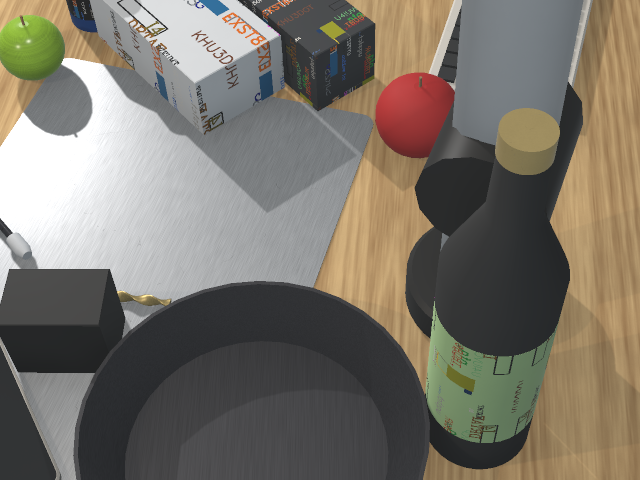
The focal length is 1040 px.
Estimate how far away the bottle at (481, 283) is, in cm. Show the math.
Real size ≈ 7.3 cm
Edges: (437, 271), (562, 305)
Size in the image = √((562 - 437)² + (305 - 271)²) = 130 px
Distance from the camera = focal length × real size / size in the image = 1040 × 7.3 / 130 = 58.4 cm
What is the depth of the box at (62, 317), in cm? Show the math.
Real size ≈ 8.0 cm
Edges: (62, 269), (62, 372)
Size in the image = 372 - 269 = 103 px
Distance from the camera = focal length × real size / size in the image = 1040 × 8.0 / 103 = 80.8 cm
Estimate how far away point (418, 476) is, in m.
0.677
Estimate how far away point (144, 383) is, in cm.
76.2
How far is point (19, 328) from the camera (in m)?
0.737
